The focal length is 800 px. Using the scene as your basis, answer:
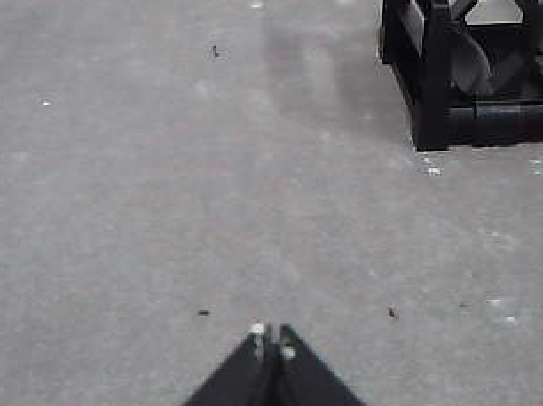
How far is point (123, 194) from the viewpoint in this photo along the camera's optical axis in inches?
15.06

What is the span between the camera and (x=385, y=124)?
43.6cm

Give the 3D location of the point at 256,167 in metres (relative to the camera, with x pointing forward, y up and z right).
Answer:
(0.401, 0.018, -0.008)

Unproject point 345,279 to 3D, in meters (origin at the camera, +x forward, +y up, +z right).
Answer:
(0.331, -0.031, 0.030)

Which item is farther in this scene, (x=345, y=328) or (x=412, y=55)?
(x=412, y=55)

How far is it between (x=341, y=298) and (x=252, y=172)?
0.10m

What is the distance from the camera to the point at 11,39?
535mm

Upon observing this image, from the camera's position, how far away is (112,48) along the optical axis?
522 mm

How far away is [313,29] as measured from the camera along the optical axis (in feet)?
1.79

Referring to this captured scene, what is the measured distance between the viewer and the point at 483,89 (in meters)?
0.41

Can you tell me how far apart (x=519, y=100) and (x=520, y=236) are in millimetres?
96

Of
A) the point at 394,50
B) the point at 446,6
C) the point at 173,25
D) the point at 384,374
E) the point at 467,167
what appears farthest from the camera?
the point at 173,25

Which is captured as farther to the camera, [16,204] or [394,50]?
[394,50]

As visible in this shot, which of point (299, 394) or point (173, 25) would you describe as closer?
point (299, 394)

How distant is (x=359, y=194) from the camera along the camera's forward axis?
381 millimetres

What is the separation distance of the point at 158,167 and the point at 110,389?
144 mm

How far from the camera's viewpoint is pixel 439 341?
0.30 m

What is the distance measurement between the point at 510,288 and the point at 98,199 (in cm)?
18.9

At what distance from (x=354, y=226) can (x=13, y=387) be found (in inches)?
6.20

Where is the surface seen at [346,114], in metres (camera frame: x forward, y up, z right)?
(0.446, 0.049, 0.042)

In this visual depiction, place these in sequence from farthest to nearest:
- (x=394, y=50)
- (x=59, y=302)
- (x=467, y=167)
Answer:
(x=394, y=50) > (x=467, y=167) > (x=59, y=302)

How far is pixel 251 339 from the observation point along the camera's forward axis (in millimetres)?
122

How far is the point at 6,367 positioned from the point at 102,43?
11.33 inches
